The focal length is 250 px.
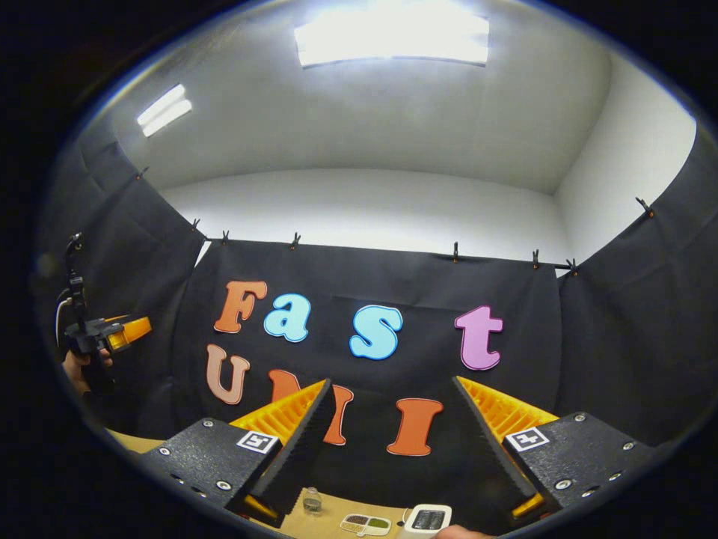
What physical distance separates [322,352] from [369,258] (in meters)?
0.360

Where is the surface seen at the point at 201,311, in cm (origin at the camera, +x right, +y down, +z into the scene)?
(-62.3, 16.2, 80.8)

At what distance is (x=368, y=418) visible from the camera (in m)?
0.570

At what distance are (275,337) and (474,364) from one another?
23.58 inches

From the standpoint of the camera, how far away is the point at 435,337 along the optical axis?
0.636 meters

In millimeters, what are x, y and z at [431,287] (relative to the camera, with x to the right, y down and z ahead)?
(217, 60, 717)

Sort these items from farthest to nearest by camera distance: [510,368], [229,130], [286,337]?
[229,130] > [286,337] > [510,368]

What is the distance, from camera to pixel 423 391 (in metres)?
0.569

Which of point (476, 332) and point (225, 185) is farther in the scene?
point (225, 185)

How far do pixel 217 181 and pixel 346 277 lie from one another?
1.746 meters

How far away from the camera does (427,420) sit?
0.518 metres

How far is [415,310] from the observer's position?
691mm

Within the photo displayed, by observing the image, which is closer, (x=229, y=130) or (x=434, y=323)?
(x=434, y=323)

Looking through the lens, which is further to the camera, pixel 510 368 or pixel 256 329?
pixel 256 329

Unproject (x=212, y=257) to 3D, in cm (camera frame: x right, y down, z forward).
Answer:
(-61.0, -7.4, 89.6)

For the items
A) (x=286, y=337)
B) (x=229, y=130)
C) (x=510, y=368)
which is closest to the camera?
(x=510, y=368)

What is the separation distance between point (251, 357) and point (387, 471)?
23.38 inches

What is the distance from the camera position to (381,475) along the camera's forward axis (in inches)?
18.69

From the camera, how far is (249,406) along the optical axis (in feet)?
2.116

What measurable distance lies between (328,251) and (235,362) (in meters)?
0.535

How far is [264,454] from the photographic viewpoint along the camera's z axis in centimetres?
5.1

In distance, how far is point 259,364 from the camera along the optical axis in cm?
69.6

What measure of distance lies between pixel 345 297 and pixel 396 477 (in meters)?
0.670
